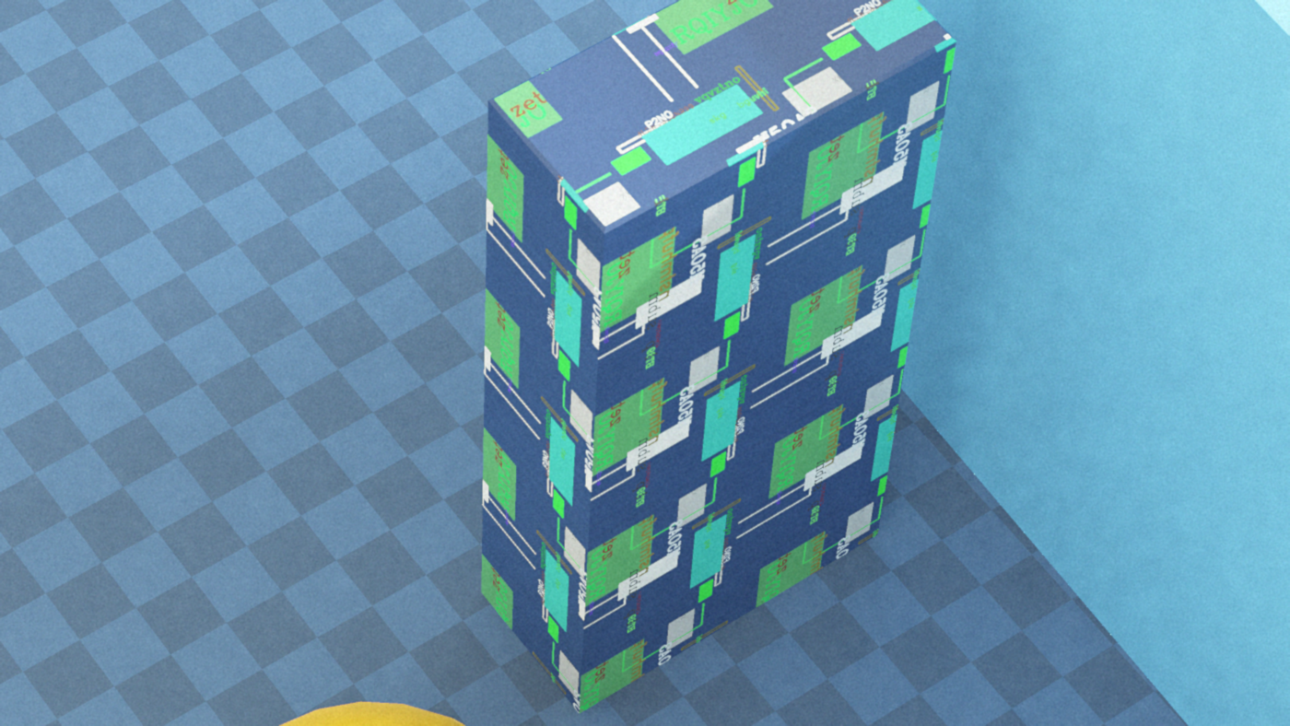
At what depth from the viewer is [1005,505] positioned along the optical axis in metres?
0.954

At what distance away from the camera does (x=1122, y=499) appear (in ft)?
2.955

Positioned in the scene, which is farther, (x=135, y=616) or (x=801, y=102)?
(x=135, y=616)

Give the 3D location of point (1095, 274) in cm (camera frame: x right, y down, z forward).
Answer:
(9.5, -1.9, 86.4)

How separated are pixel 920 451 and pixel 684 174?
20.1 centimetres

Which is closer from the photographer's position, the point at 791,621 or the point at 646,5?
the point at 791,621

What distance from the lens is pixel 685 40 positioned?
0.800 meters

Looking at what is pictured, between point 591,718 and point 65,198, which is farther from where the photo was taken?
point 65,198

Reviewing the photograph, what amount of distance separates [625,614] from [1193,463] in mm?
129

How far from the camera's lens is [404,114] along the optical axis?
101.7 cm

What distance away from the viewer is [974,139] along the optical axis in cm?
88.3

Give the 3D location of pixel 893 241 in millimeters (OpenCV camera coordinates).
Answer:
(51, -25, 848)

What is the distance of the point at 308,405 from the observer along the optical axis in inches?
37.99

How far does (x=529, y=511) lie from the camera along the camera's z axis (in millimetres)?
882

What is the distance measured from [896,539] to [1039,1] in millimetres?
167

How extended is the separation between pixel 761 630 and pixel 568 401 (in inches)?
4.88

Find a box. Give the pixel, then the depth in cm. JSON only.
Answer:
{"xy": [698, 318], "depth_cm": 82.0}

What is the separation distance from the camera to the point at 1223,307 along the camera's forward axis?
0.823 metres
